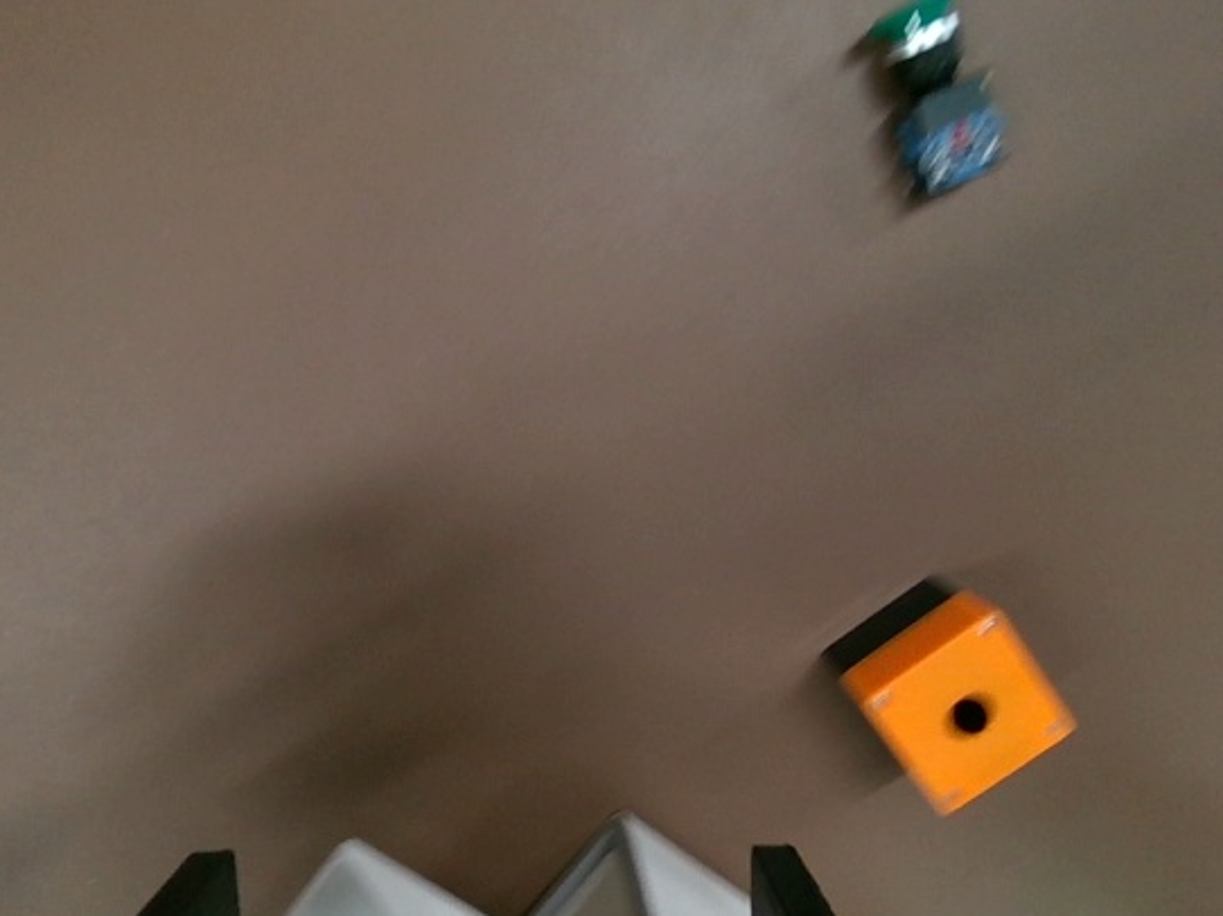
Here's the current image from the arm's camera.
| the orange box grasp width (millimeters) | 79 |
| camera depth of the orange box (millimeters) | 408 |
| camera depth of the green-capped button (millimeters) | 370 |
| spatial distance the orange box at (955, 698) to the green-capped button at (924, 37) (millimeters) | 294 |
